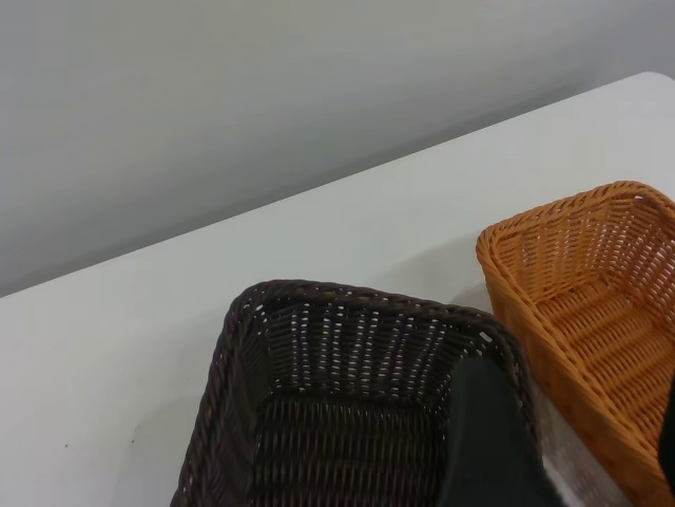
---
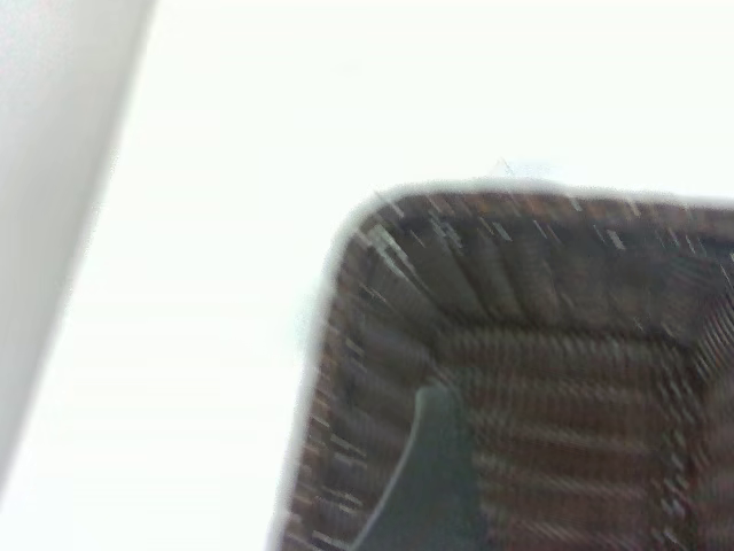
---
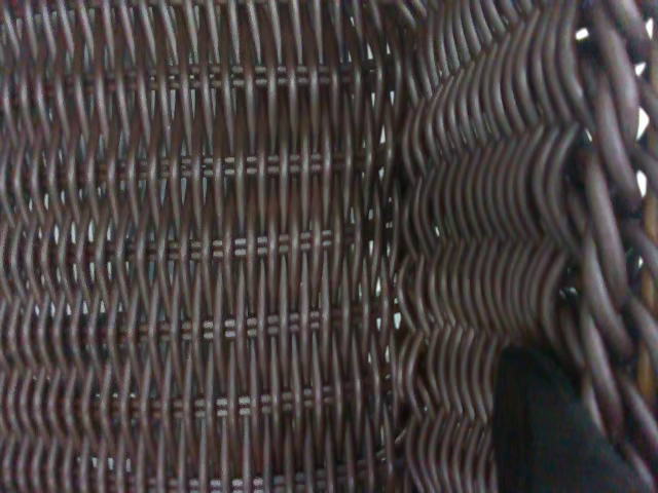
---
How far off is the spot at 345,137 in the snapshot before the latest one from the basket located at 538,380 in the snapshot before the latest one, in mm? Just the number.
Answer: 223
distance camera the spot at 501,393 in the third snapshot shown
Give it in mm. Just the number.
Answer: 113
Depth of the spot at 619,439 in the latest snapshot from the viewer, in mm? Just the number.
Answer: 101
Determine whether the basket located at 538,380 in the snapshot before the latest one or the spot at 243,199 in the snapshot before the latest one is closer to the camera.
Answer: basket located at 538,380 in the snapshot before the latest one
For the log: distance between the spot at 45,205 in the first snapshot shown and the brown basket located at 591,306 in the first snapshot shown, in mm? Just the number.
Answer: 540
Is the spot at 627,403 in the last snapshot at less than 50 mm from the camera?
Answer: no
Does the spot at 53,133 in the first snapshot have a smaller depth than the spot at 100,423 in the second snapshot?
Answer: no
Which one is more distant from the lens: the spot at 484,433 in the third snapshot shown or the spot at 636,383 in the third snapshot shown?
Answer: spot at 484,433 in the third snapshot shown
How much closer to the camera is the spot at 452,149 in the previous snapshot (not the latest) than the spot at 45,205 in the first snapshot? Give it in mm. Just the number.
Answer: 174
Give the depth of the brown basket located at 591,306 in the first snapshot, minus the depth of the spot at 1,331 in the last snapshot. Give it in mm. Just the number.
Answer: 395
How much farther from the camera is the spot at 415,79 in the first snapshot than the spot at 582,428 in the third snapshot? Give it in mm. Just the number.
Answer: 665
